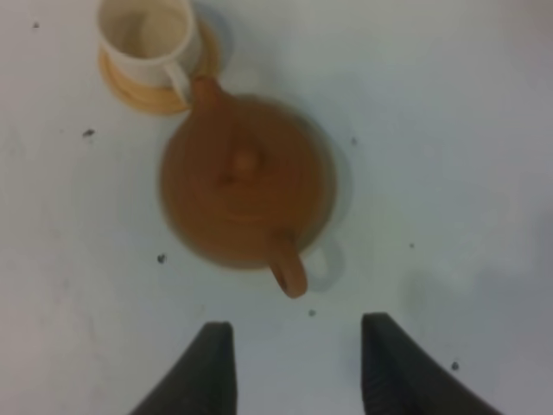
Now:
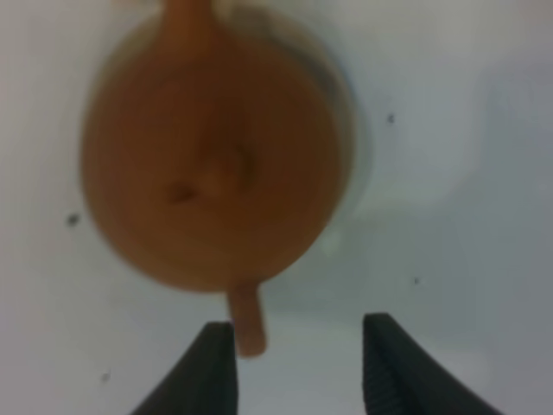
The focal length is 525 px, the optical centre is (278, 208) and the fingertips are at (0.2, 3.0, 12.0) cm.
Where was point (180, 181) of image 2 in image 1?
[222, 173]
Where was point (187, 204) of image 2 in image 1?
[230, 186]
